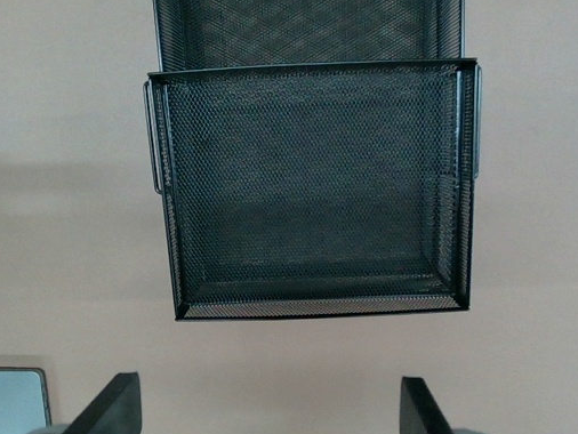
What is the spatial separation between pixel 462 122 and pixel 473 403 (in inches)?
14.74

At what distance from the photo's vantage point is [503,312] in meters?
0.520

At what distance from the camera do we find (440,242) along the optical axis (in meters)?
0.420

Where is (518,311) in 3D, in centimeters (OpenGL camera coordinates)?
(27.6, -11.3, -51.9)

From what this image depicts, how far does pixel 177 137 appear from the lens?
1.224 feet

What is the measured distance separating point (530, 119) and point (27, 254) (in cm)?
59.8

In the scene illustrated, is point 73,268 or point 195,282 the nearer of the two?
point 195,282

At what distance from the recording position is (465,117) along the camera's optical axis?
351mm

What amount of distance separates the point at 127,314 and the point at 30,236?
144 mm

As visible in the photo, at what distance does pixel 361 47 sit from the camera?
471 millimetres

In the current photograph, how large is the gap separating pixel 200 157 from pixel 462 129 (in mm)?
224

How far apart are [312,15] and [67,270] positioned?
1.323 feet

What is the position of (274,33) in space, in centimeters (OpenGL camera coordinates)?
(-1.5, 19.5, -47.2)

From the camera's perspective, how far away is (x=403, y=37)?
0.466 meters

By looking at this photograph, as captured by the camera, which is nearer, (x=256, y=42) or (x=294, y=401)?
(x=256, y=42)

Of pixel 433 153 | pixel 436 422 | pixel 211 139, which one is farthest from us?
pixel 433 153

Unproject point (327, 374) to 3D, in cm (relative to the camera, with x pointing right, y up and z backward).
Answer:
(4.8, -19.4, -54.2)

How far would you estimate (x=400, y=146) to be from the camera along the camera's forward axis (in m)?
0.482

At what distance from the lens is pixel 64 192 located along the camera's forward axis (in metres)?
0.514

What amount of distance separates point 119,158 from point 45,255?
0.150 metres

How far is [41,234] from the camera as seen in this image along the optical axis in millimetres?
524

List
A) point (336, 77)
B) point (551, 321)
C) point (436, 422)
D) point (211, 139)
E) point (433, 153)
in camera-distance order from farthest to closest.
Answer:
point (551, 321)
point (433, 153)
point (211, 139)
point (336, 77)
point (436, 422)
